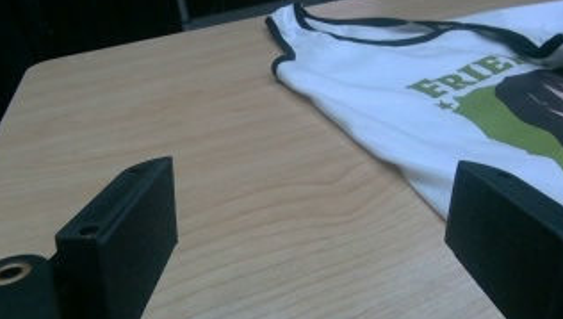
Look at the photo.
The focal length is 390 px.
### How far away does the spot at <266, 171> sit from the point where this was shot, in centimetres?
About 22.3 centimetres from the camera.

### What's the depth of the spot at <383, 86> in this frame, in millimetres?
The depth is 292 millimetres.

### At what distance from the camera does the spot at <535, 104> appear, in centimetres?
Close to 25.0 centimetres.

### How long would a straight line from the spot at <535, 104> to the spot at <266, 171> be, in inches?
Roughly 7.1 inches in a straight line.

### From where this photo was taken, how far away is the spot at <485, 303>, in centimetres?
14.3 centimetres or so.

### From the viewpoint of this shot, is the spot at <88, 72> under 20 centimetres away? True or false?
false

